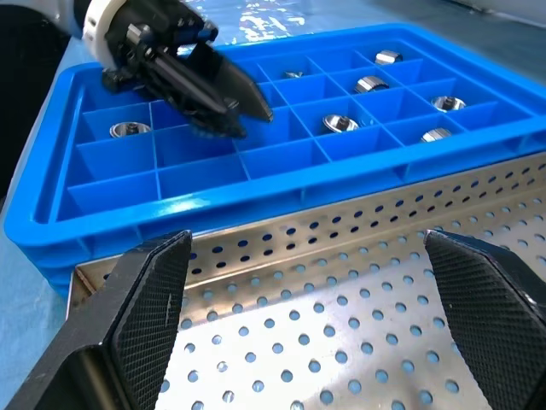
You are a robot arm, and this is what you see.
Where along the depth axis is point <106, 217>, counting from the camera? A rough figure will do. ~16 cm
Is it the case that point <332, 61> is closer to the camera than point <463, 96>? no
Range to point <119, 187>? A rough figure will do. ~21 cm
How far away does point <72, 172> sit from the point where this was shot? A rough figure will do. ~22 cm
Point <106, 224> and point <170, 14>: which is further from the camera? point <170, 14>
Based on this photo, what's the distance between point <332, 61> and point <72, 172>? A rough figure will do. ~28 cm
